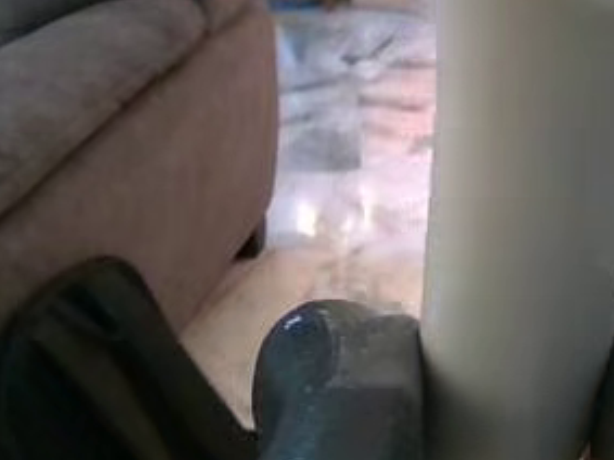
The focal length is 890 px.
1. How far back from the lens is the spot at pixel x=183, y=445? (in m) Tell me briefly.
Looking through the camera, the spot at pixel x=183, y=445 is about 1.031 metres away.
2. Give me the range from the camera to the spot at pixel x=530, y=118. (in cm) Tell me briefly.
Relative to the camera, the spot at pixel x=530, y=118 sits at a depth of 6.9 centimetres.
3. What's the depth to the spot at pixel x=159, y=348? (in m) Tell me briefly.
The distance between the lens and the spot at pixel x=159, y=348 is 1.043 metres.
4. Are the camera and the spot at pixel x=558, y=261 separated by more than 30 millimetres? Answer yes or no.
Yes.
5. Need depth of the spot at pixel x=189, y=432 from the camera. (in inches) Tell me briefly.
The distance between the lens and the spot at pixel x=189, y=432 is 41.1 inches.
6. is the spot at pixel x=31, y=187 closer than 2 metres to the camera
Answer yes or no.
Yes.
